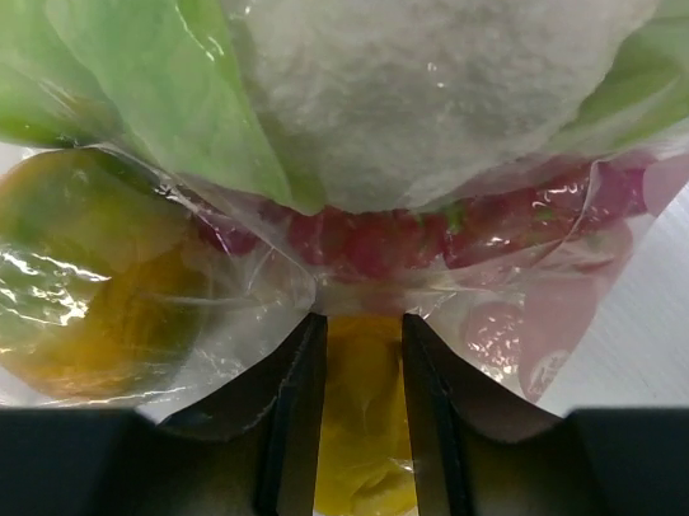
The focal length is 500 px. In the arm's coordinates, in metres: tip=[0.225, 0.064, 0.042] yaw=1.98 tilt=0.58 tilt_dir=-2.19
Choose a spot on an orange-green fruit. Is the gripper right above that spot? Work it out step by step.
Orange-green fruit: at (71, 294)
Spot straight below the gripper: (362, 325)
Offset right in the image ≈ -0.055 m
Offset up in the image ≈ 0.024 m
Image right, in the arm's axes = (cos(yaw), sin(yaw)) = (cos(1.98), sin(1.98)) = (-0.398, 0.917)
Image up, in the arm's axes = (-sin(yaw), cos(yaw)) = (-0.917, -0.398)
Move = offset right × image right + offset up × image up = -0.055 × (-0.398, 0.917) + 0.024 × (-0.917, -0.398) = (0.000, -0.060) m
New position = tip + move = (0.225, 0.064) + (0.000, -0.060) = (0.225, 0.004) m
Length of the move = √(0.000² + (-0.060)²) = 0.060 m
Lined up (within 0.02 m)? 0.060 ≥ 0.02, so no
